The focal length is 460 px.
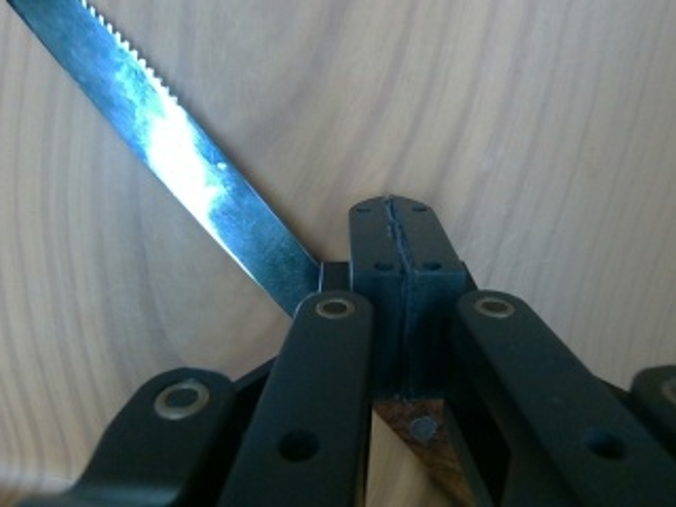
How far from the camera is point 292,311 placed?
11.1 centimetres

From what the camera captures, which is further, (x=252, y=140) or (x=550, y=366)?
(x=252, y=140)

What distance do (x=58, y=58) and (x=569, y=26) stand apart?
113 mm

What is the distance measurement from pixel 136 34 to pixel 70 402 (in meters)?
0.093

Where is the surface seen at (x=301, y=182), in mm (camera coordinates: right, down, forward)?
(-8, -17, 108)

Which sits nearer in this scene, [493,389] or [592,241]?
[493,389]

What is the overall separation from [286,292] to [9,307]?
7.0 centimetres

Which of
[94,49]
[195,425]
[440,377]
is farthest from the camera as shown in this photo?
[94,49]

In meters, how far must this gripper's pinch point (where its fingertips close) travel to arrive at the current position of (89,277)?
0.075

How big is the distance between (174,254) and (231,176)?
24 mm

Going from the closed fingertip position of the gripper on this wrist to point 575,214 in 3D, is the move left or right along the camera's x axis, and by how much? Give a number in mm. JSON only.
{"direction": "right", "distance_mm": 42}

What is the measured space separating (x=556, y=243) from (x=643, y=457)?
0.069 metres

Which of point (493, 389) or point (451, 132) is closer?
point (493, 389)

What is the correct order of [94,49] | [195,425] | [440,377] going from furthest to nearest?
[94,49]
[440,377]
[195,425]

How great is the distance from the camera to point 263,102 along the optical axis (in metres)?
0.104

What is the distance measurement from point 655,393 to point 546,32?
78mm

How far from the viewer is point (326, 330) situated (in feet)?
0.227

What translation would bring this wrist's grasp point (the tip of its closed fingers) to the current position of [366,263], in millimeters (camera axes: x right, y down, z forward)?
(-9, 0, -31)

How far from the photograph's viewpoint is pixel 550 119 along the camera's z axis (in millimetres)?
102

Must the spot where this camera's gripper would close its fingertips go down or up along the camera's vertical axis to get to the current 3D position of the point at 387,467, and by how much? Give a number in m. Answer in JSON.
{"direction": "down", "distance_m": 0.054}

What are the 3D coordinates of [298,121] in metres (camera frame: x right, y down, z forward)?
(-0.009, -0.030, 0.105)

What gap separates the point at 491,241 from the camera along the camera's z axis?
0.356 ft

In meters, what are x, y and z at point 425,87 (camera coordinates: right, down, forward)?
(0.020, -0.037, 0.102)

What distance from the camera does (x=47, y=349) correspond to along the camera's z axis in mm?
119

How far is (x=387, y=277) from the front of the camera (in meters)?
0.078

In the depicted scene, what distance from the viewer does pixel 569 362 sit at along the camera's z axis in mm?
62

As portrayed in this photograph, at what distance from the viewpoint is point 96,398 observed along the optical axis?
0.397ft
